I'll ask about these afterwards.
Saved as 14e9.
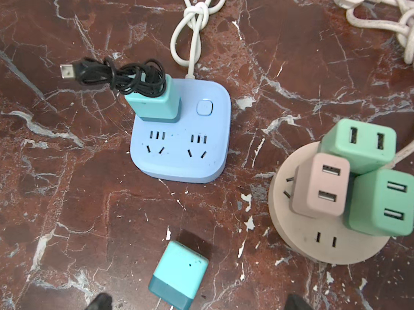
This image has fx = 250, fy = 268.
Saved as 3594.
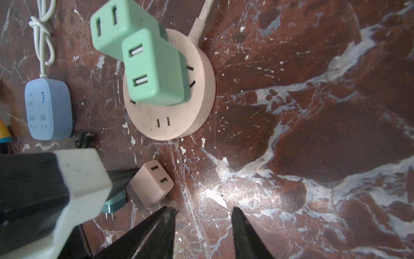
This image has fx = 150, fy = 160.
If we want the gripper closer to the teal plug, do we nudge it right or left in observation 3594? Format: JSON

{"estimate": "left"}

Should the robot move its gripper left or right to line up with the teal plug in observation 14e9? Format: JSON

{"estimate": "right"}

